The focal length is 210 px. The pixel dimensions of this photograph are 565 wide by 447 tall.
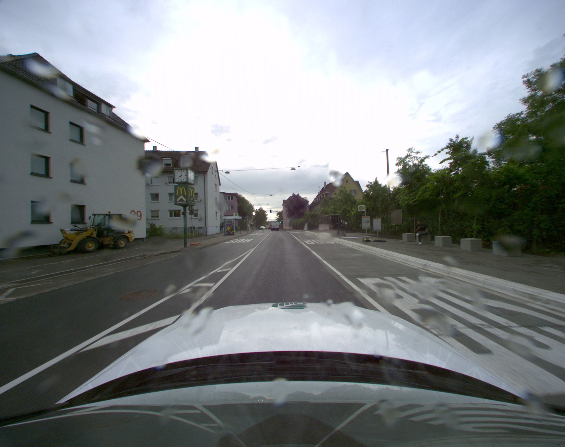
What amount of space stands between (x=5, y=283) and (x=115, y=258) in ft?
16.5

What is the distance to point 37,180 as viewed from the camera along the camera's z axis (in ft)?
41.5

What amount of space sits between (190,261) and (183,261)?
1.33 feet

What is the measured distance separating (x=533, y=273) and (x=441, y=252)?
370 centimetres

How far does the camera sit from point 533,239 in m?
7.97

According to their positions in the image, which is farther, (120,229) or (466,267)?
(120,229)

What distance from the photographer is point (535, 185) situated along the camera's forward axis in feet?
25.9

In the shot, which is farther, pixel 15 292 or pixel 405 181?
pixel 405 181

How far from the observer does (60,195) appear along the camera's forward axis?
13.8 meters

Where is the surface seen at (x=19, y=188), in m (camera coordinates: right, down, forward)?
(-15.01, -1.86, 11.89)

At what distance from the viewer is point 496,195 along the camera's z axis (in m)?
9.52

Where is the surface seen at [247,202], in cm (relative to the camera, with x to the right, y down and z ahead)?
(-1209, -602, 6542)

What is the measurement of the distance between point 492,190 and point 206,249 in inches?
627

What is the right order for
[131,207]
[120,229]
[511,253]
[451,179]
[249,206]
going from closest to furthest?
[511,253] → [451,179] → [120,229] → [131,207] → [249,206]

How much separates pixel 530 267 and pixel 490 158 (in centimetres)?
816

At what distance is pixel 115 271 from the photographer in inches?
314

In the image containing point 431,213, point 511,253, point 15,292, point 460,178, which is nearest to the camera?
point 15,292

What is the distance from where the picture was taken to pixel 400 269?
6.89m

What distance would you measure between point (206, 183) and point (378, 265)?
103ft

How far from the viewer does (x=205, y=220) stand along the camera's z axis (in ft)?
110

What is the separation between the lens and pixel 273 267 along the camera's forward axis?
7557 millimetres

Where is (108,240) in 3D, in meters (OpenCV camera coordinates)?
(-12.71, 1.30, 15.10)

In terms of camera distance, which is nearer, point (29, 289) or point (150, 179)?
point (29, 289)
